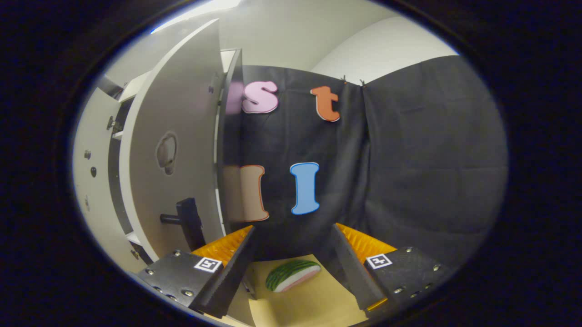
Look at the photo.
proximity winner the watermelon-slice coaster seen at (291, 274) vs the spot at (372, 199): the watermelon-slice coaster seen at (291, 274)
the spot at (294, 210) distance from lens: 729mm
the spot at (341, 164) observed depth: 811mm
